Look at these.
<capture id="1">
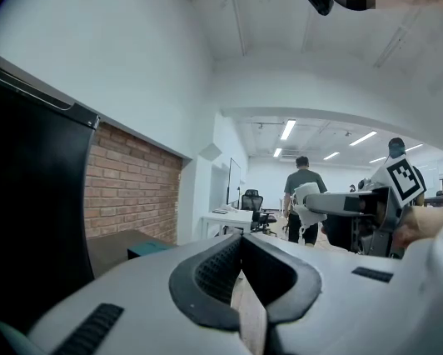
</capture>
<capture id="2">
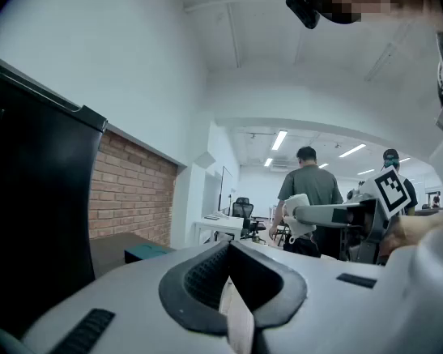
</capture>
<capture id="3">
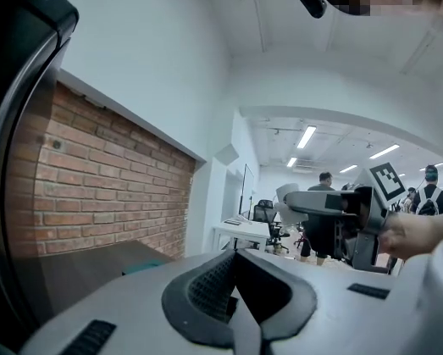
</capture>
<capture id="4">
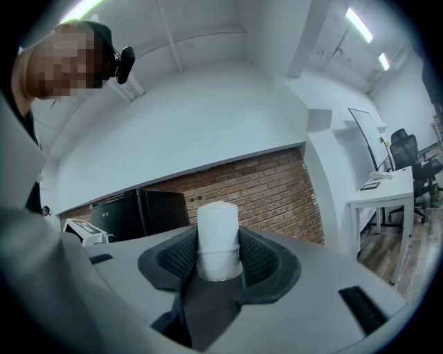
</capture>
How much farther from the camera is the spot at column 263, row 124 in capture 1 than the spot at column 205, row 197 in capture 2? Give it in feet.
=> 4.4 ft
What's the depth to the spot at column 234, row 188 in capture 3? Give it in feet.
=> 7.7 ft
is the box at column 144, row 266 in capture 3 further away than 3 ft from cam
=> No
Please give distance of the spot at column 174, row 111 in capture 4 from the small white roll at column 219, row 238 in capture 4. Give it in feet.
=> 4.0 ft
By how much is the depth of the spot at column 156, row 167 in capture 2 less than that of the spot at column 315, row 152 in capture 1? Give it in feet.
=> 10.6 ft
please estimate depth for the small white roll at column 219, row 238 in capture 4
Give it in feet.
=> 0.3 ft
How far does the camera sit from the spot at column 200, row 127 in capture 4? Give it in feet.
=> 2.9 ft
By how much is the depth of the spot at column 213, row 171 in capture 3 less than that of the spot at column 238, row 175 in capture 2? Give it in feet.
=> 13.3 ft
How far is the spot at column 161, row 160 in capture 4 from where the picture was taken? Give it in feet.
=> 2.7 ft
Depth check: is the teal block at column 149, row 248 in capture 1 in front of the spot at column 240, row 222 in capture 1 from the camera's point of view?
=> Yes
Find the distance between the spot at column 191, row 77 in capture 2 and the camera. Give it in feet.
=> 4.1 ft
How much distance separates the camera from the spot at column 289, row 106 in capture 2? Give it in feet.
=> 4.6 ft
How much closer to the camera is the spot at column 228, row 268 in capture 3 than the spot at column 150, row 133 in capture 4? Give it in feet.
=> 2.7 ft
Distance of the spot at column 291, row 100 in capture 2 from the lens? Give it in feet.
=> 4.6 ft
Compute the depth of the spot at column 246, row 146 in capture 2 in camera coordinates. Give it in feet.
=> 14.8 ft
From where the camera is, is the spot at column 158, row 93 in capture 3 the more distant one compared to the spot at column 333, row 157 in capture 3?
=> No
